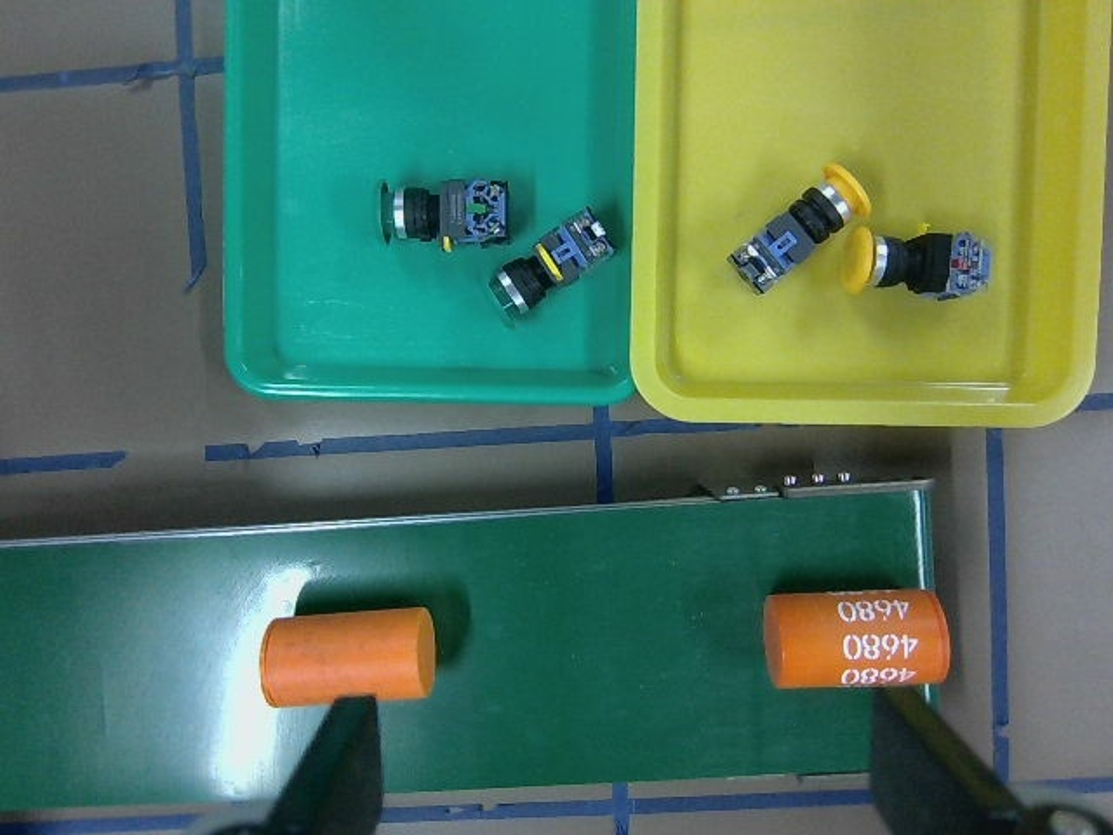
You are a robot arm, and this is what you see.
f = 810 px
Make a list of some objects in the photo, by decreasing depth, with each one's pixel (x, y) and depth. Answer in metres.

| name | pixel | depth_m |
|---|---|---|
| green plastic tray | [327, 101] | 0.492 |
| yellow plastic tray | [988, 117] | 0.479 |
| green plastic tray | [618, 642] | 0.434 |

